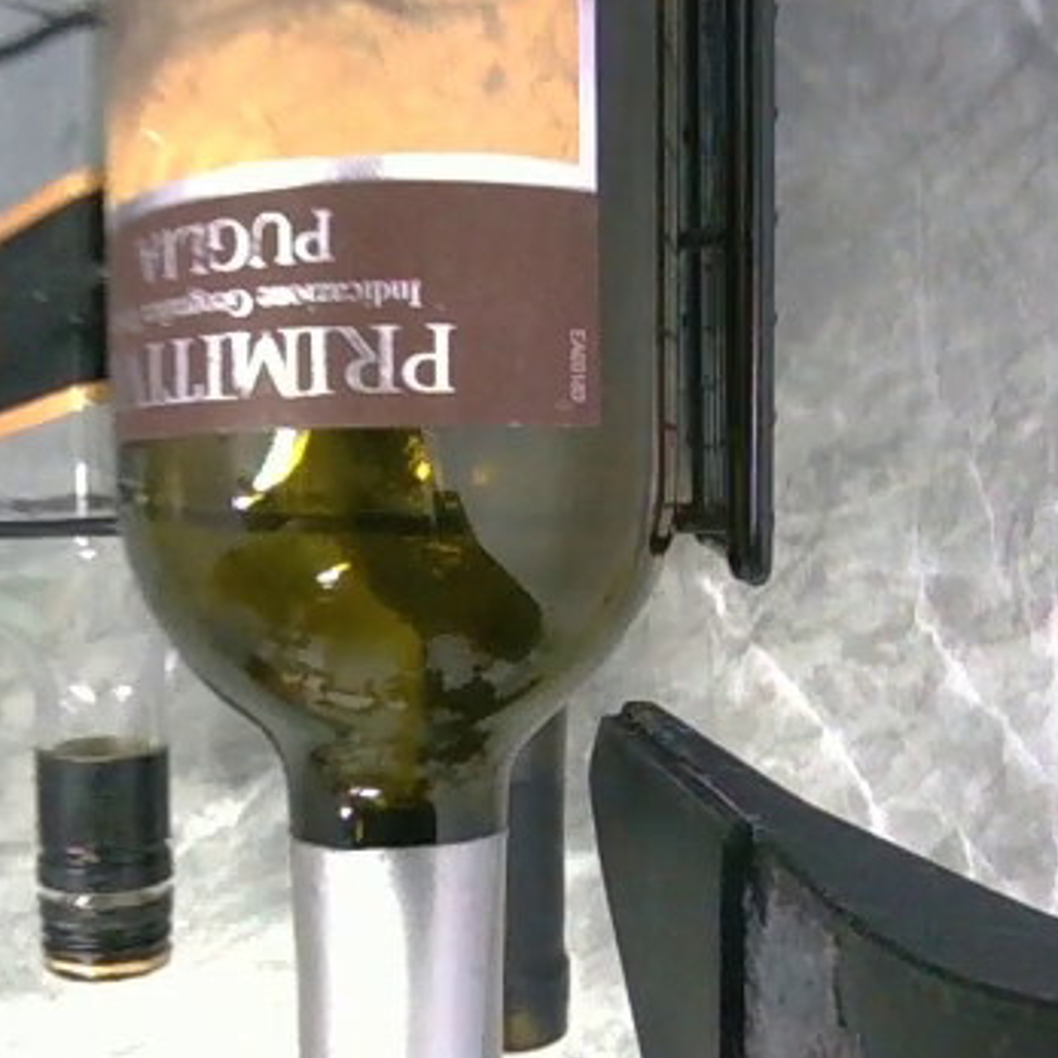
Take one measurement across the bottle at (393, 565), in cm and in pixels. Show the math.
Physical size ≈ 6.4 cm
Edge pixels: (134, 568), (652, 564)
Size in the image = √((652 - 134)² + (568 - 564)²) = 518 px
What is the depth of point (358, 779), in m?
0.165
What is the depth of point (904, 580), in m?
0.306
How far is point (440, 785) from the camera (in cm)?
16.5
